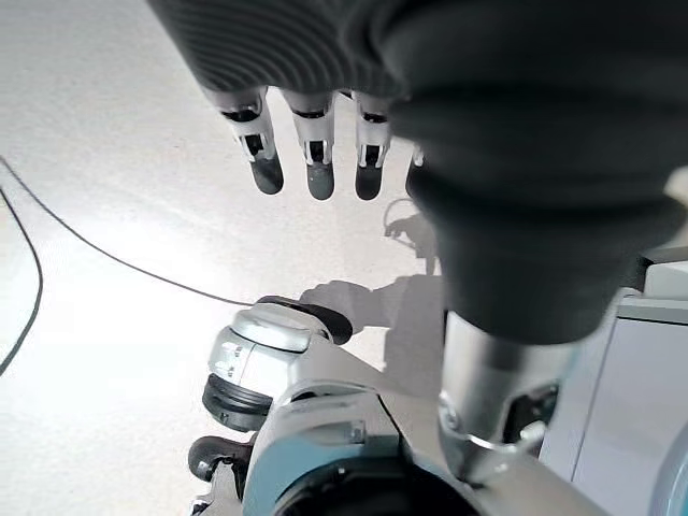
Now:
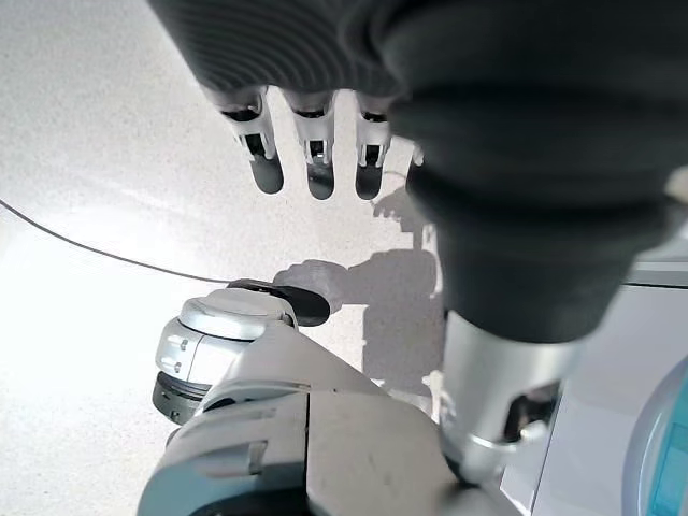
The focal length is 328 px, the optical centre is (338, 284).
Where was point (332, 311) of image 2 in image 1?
[354, 331]
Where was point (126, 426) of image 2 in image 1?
[151, 431]
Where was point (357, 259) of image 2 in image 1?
[380, 282]
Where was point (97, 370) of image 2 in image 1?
[130, 374]
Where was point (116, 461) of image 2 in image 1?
[139, 465]
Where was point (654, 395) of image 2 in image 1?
[680, 437]
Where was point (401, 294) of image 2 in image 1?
[422, 319]
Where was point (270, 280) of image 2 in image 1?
[297, 297]
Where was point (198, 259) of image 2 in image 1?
[231, 275]
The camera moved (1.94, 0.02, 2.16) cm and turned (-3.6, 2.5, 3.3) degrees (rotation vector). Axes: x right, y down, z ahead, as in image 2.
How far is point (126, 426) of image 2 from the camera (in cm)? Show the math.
Same point in image 1: (151, 431)
Lens distortion: small
With the camera's turn undone = (151, 431) rotated by (3.6, -2.5, -3.3) degrees = (145, 421)
Shift in x = 145 − 126 = 19 px
Pixels from centre = 145 − 338 = -193 px
Depth = (focal length × move right − pixels from centre × move ahead) ÷ shift = (328 × 1.94 − (-193) × 2.16) ÷ 19 = (636.32 − (-416.88)) ÷ 19 = 1053.2 ÷ 19 = 55.4 cm
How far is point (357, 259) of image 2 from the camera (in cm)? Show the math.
Same point in image 1: (380, 282)
Lens distortion: small
With the camera's turn undone = (380, 282) rotated by (3.6, -2.5, -3.3) degrees = (365, 259)
Shift in x = 365 − 357 = 8 px, too small to triangulate
Depth ≈ 68.1 cm
